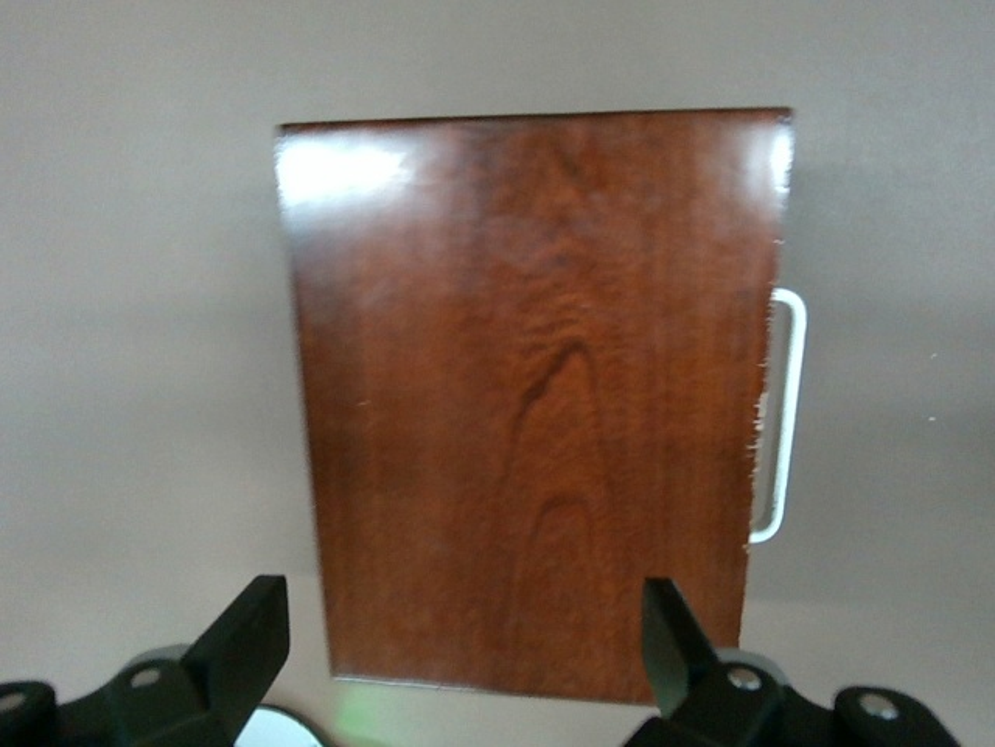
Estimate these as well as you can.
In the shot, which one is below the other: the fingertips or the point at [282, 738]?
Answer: the point at [282, 738]
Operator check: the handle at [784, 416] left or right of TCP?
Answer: right
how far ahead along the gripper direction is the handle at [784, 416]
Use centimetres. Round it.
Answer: ~37 cm
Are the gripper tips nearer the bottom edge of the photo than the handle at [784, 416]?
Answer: yes
